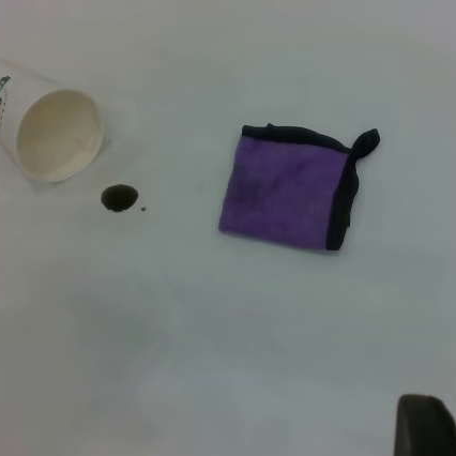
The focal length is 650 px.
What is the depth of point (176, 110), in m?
0.653
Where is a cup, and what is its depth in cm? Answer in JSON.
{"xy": [46, 123], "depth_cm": 60.5}
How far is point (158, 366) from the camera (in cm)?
50.8
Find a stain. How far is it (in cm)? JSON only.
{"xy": [118, 197], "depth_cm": 59.9}
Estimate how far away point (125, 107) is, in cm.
65.8
